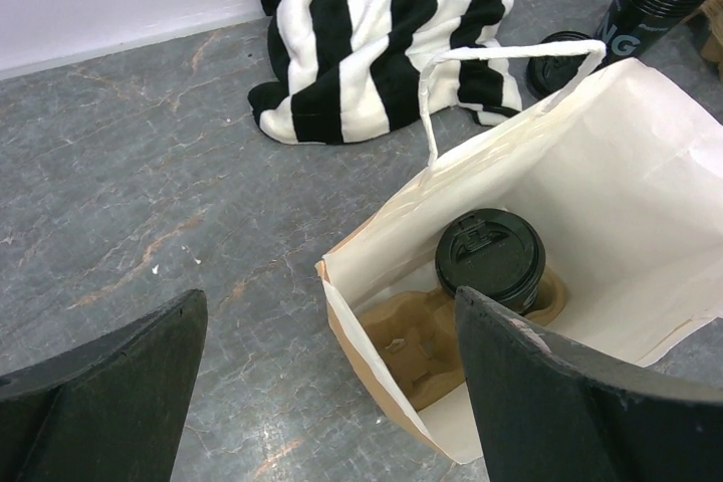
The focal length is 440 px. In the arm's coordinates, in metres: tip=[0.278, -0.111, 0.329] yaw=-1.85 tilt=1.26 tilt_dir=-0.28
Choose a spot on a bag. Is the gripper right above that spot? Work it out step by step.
Bag: at (613, 165)
Going straight down, the gripper lands at: (335, 373)
Error right in the picture ≈ 0.187 m
Error up in the picture ≈ 0.113 m
Picture right, in the arm's axes = (cos(yaw), sin(yaw)) = (cos(-1.85), sin(-1.85)) = (-0.276, -0.961)
Picture up, in the arm's axes = (-sin(yaw), cos(yaw)) = (0.961, -0.276)
Move = error right × picture right + error up × picture up = 0.187 × (-0.276, -0.961) + 0.113 × (0.961, -0.276) = (0.057, -0.211) m
Goal = tip + move = (0.278, -0.111) + (0.057, -0.211) = (0.335, -0.322) m
Length of the move = √(0.057² + (-0.211)²) = 0.219 m
Lined up (within 0.02 m)? 0.219 ≥ 0.02, so no
